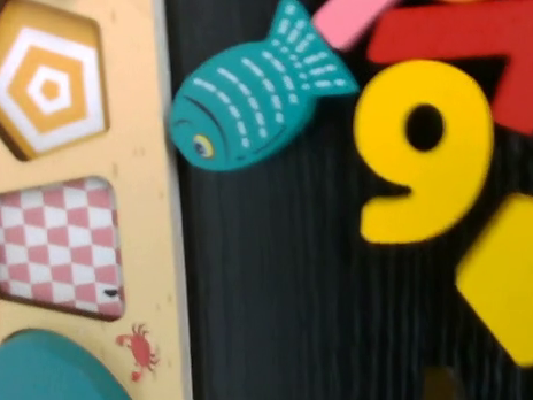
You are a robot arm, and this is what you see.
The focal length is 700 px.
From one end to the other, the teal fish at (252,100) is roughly 38 mm.
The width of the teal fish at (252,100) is 23 mm.
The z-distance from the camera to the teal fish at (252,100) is 145 mm.
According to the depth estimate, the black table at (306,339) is 165 mm from the camera.
